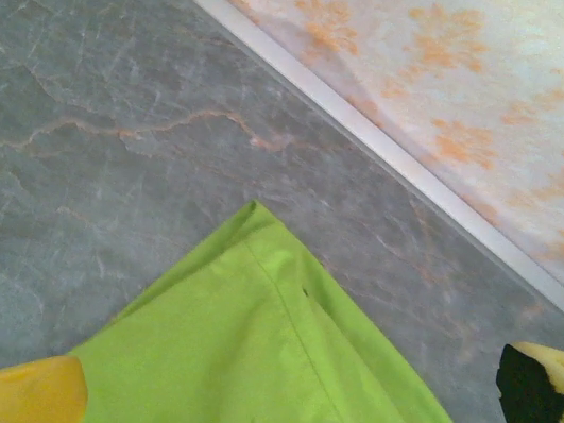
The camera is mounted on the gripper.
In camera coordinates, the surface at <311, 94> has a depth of 35 centimeters.
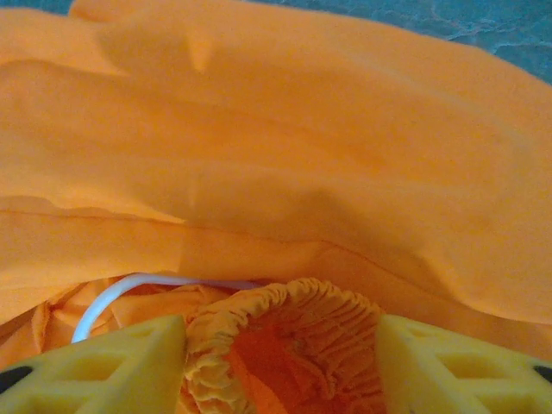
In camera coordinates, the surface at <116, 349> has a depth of 7 centimeters.
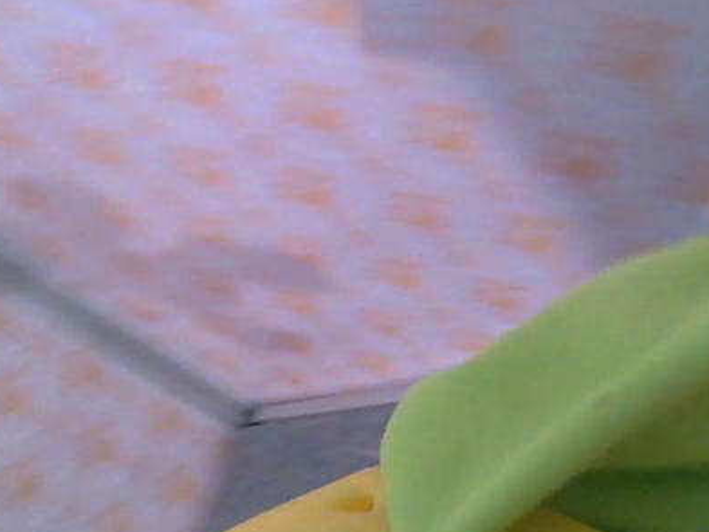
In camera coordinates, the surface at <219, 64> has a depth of 50 centimeters.
